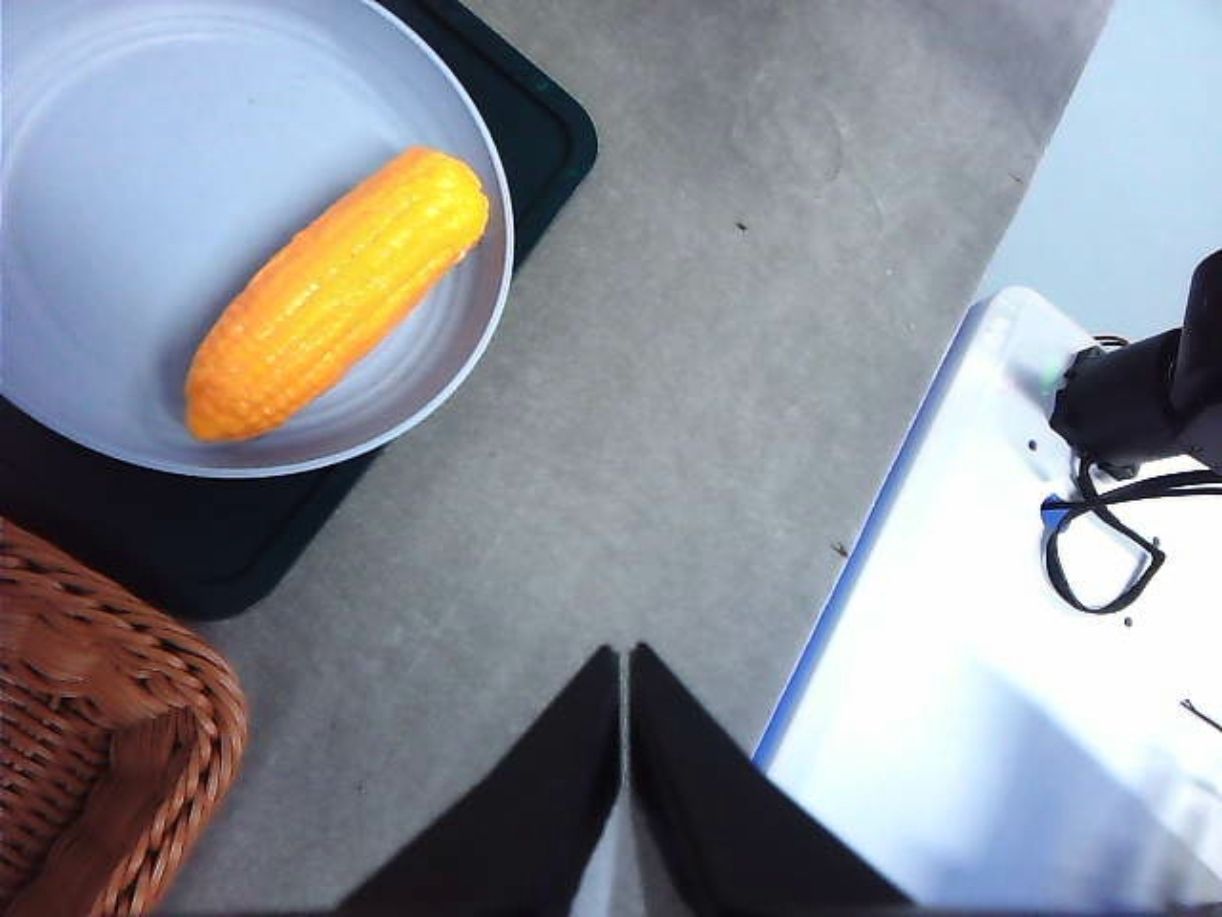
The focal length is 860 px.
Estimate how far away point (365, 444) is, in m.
0.310
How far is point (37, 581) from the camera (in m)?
0.250
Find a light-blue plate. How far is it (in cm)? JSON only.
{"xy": [115, 172], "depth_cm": 32.3}
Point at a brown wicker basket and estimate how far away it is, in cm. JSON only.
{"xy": [96, 726], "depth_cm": 28.5}
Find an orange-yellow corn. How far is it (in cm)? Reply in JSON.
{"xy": [338, 287], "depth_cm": 30.3}
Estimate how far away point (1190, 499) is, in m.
0.496
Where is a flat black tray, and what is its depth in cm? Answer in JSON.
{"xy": [231, 545], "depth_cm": 31.9}
